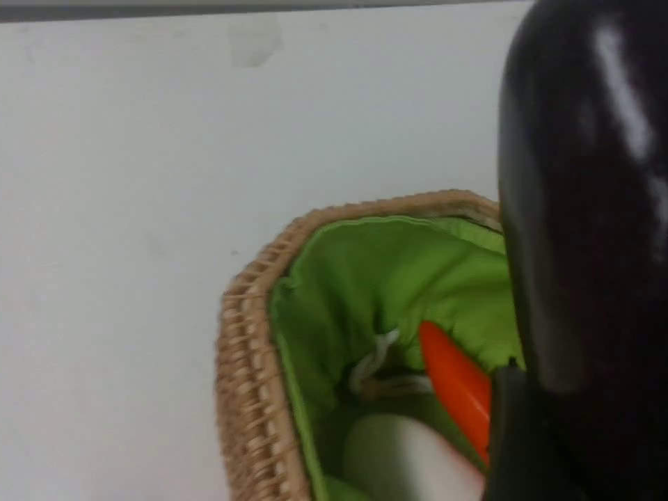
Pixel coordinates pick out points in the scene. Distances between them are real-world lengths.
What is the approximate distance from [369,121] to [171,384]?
10.91 inches

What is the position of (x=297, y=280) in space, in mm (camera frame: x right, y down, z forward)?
(-17, 14, 290)

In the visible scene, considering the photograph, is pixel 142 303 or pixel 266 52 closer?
pixel 142 303

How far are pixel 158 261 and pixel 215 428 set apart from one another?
129mm

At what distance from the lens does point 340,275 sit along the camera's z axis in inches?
12.65

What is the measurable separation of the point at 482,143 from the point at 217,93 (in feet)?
0.746

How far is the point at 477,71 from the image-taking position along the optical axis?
588mm

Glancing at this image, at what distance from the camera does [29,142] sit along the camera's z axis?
0.491 meters

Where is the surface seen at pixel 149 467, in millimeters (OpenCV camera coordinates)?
(-98, 116, 346)

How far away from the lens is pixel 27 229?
44.2cm

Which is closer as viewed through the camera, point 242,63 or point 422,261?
point 422,261

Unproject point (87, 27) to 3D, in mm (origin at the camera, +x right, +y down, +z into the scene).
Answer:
(-217, -197, 583)

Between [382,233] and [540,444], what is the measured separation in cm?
22.8

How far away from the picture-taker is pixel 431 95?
0.561 m

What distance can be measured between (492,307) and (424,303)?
1.49 inches

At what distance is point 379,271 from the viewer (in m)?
0.329

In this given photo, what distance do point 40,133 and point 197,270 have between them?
0.177 metres

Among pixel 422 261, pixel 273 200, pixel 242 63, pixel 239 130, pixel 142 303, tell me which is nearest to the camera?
pixel 422 261

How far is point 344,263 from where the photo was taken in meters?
0.316

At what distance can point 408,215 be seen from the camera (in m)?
0.312

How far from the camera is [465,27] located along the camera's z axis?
632mm

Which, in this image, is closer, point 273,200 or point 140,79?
point 273,200

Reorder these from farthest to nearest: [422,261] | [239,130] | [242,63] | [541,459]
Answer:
[242,63] > [239,130] > [422,261] > [541,459]
